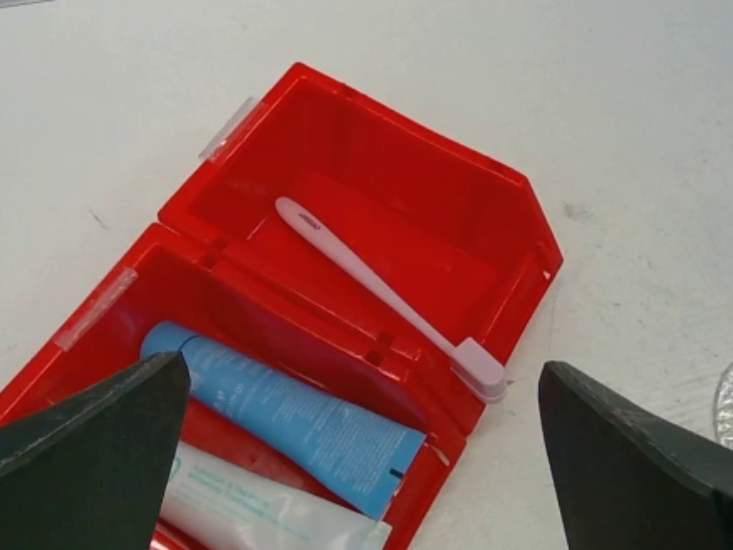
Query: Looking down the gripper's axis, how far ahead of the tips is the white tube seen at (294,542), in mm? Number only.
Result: 15
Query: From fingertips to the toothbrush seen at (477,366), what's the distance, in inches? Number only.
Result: 6.0
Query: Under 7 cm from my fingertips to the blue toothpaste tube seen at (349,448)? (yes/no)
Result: no
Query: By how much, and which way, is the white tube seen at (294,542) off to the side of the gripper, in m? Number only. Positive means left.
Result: 0.033
